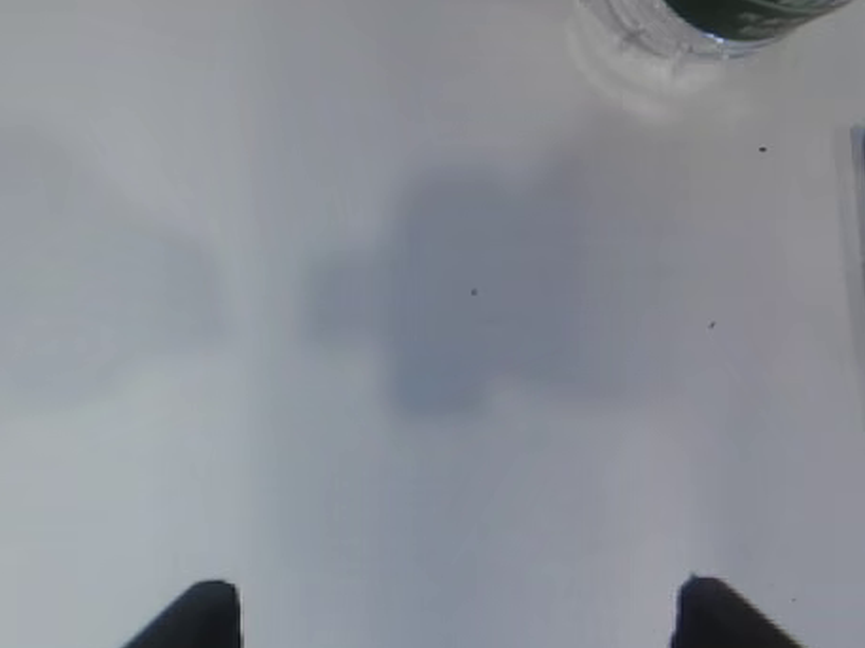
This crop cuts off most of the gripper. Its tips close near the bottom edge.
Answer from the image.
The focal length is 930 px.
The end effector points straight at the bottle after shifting 53 mm to the right and 78 mm up.
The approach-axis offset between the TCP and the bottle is 148 mm.
